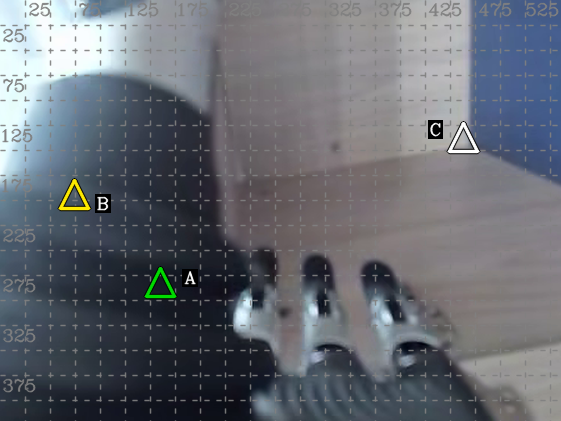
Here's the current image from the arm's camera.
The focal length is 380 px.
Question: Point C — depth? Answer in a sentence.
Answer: It's 51.5 cm away.

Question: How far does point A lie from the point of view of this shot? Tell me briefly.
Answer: Roughly 6.6 cm.

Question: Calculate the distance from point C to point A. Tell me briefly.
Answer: Straight line: 53.1 cm.

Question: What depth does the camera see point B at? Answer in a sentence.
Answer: The camera is 6.6 cm from point B.

